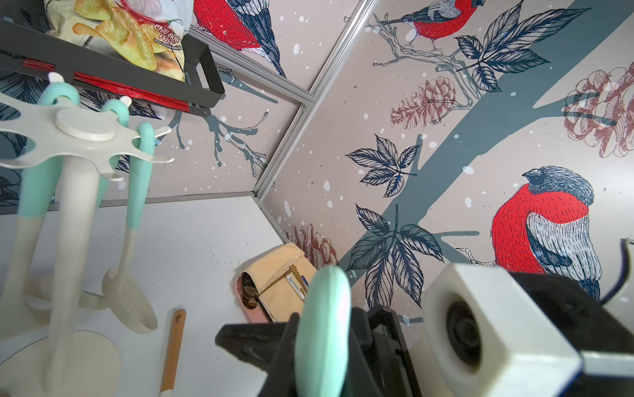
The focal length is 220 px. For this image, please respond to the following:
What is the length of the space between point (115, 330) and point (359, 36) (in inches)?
34.97

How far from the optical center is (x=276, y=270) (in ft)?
2.20

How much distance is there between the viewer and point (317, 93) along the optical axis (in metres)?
0.76

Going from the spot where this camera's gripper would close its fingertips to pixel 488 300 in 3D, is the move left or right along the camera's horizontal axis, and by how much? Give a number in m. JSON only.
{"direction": "right", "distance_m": 0.052}

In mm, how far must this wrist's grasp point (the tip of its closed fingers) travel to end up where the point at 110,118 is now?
185

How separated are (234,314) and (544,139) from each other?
78.4 centimetres

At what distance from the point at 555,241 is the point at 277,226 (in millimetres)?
791

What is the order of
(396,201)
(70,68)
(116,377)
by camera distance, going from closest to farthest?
1. (70,68)
2. (116,377)
3. (396,201)

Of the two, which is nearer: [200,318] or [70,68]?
[70,68]

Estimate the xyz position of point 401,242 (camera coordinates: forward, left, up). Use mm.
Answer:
(662, -255, -136)

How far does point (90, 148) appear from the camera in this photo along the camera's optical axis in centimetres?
13.4

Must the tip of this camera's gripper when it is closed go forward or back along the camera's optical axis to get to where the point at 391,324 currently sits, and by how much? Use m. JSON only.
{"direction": "forward", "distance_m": 0.048}

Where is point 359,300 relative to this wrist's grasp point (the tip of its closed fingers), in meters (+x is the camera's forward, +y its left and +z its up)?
(0.653, -0.148, -0.285)

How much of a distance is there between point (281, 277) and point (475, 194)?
56.9 cm

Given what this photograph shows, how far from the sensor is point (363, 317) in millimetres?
133

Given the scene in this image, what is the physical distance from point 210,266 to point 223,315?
0.12 metres

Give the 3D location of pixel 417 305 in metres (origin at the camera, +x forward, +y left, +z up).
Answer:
(0.648, -0.297, -0.304)

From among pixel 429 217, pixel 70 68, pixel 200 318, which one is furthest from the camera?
pixel 429 217

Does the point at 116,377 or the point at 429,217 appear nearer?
the point at 116,377

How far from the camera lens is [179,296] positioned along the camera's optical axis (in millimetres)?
482

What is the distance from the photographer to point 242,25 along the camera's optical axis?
0.52m

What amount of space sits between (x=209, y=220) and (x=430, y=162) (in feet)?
2.16

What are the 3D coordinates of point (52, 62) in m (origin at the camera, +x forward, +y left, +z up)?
(0.251, 0.298, 0.139)

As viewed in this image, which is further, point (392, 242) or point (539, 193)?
point (392, 242)

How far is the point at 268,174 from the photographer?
920 mm

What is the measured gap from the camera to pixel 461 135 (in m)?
0.56

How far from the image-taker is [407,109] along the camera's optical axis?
629 mm
